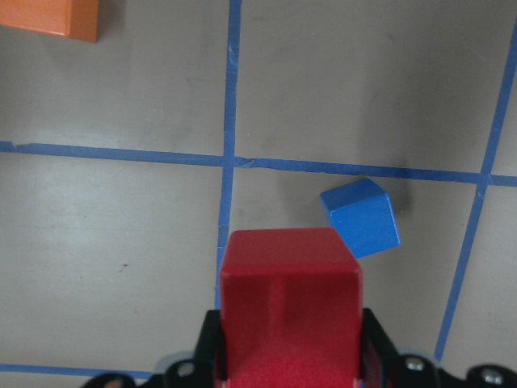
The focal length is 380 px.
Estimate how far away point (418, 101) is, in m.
0.327
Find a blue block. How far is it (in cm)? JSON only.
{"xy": [361, 217], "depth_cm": 30.4}
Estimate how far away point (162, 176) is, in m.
0.341
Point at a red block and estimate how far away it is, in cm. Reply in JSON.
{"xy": [290, 310], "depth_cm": 13.5}
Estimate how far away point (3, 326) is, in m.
0.382
